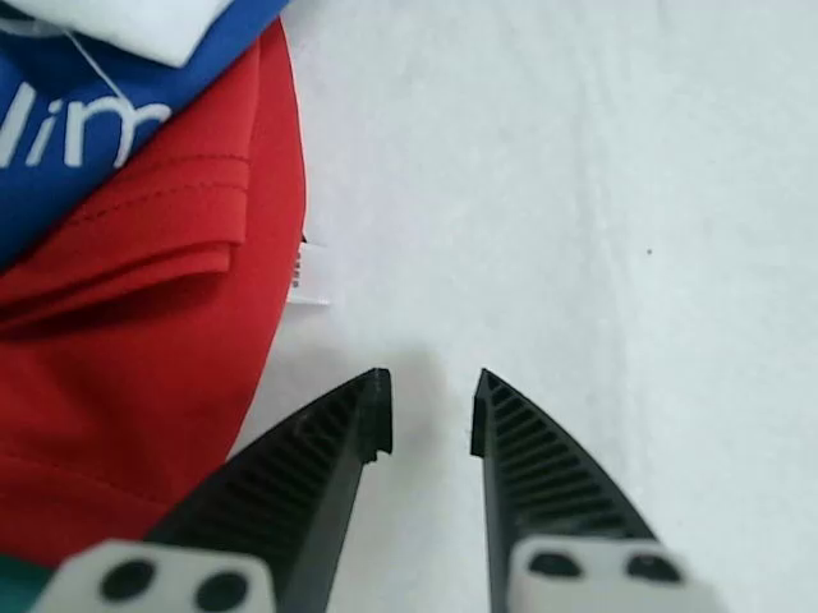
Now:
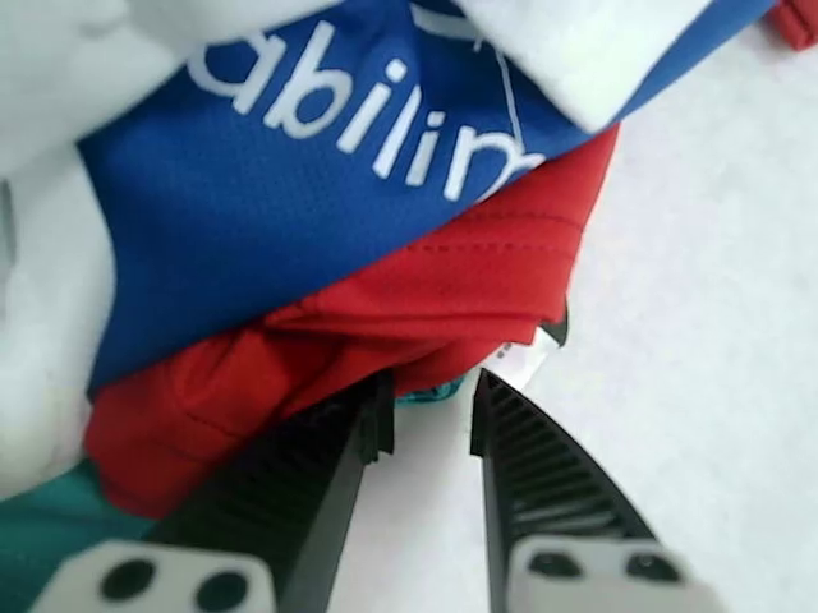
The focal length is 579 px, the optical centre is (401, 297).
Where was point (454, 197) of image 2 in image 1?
[77, 163]
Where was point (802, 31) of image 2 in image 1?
out of view
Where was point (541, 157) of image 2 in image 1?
[162, 107]
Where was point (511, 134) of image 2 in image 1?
[114, 95]
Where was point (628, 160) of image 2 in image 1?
[309, 85]
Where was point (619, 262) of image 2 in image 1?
[337, 177]
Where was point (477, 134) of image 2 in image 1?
[85, 105]
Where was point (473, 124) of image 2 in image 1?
[79, 98]
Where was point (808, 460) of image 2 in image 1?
[579, 285]
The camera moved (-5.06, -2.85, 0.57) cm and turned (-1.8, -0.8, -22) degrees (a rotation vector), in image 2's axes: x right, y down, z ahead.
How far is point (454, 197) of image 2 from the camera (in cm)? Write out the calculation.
In image 1: (77, 163)
Lens distortion: small
Corrected for the turn = (77, 163) rotated by (1.8, 0.8, 22) degrees = (161, 34)
Disparity in x = 161 − 454 = -293 px
Pixels from centre = 161 − 401 = -240 px
Depth = (focal length × move right − pixels from centre × move ahead) ÷ disparity = (579 × (-5.06) − (-240) × 0.57) ÷ (-293) = (-2929.74 − (-136.8)) ÷ (-293) = -2792.94 ÷ (-293) = 9.5 cm
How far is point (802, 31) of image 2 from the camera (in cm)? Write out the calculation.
In image 1: out of view, so can't triangulate
Estimated depth ≈ 13.3 cm
